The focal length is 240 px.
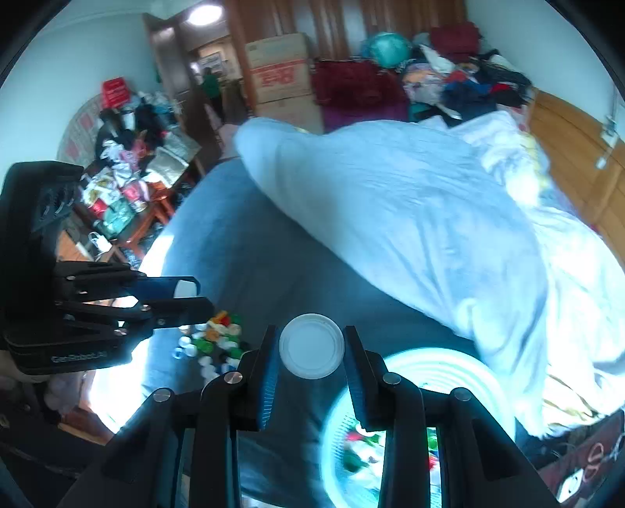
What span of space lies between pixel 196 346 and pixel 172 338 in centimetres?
9.6

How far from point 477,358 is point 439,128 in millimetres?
1159

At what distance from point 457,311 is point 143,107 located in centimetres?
229.4

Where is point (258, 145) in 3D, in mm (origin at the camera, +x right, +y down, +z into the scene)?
(-221, -550, 947)

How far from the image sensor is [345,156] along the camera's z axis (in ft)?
3.000

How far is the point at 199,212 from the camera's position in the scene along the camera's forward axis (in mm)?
964

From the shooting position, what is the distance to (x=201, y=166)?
6.594ft

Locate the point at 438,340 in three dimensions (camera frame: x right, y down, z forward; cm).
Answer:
(30.5, 16.5, 48.4)

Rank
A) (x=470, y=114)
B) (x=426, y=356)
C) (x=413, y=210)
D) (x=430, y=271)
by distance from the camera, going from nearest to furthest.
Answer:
(x=426, y=356)
(x=430, y=271)
(x=413, y=210)
(x=470, y=114)

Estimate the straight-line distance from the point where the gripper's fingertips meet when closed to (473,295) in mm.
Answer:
444

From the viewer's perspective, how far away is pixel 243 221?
0.872m

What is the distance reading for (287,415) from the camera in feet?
1.416

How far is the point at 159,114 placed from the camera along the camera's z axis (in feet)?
4.781

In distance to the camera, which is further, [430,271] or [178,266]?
[178,266]

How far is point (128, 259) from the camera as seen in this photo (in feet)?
4.067

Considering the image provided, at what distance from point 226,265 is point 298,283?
0.829 ft

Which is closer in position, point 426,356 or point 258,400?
point 258,400

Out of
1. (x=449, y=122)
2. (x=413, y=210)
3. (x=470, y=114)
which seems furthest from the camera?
(x=449, y=122)

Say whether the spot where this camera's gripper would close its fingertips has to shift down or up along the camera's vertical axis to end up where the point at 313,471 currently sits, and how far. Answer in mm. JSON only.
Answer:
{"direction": "down", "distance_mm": 359}

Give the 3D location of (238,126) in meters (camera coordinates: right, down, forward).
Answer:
(-1.155, -2.362, 3.346)

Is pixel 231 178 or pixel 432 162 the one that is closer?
pixel 432 162

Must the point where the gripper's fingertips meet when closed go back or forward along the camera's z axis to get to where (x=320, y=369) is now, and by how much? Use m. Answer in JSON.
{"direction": "back", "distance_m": 0.025}

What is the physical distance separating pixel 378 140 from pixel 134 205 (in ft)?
5.149

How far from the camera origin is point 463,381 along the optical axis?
0.355 metres

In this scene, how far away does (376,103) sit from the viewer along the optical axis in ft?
3.834

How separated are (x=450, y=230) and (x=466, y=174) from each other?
0.383 metres

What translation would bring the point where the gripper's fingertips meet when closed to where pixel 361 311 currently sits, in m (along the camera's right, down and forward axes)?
(0.131, 0.066, 0.444)
